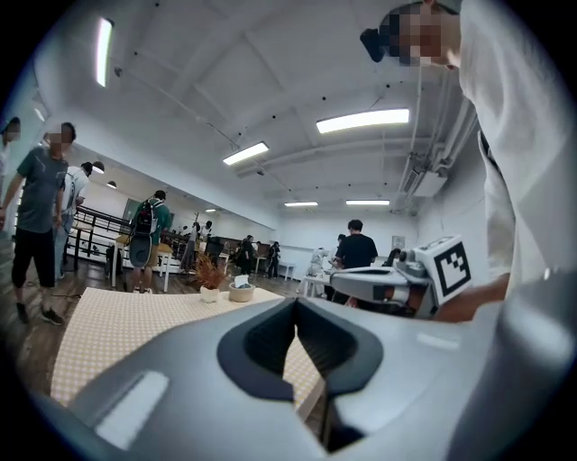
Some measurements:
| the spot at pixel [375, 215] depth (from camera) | 4.54 m. |
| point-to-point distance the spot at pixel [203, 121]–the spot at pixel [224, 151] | 1.67 m. |
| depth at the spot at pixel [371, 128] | 2.02 m. |
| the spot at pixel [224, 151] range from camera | 3.29 m. |
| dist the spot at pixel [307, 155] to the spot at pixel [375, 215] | 3.34 m. |
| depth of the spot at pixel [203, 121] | 1.70 m. |
